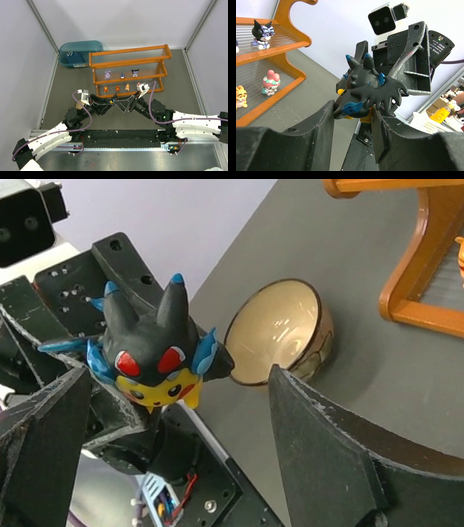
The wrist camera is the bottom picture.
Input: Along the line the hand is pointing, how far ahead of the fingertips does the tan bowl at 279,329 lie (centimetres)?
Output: 21.7
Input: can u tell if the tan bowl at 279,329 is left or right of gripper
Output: right
